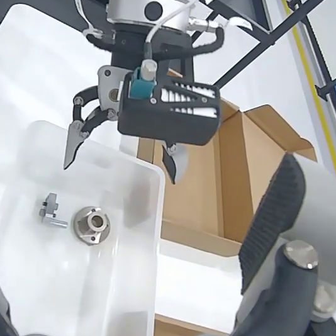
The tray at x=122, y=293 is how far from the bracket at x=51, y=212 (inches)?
5.5 in.
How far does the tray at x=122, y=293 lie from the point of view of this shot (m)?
0.397 m.
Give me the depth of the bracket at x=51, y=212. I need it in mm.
403 mm.
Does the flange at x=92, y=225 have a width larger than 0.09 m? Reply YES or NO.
NO.
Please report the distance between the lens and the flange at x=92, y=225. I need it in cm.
41.5 cm.
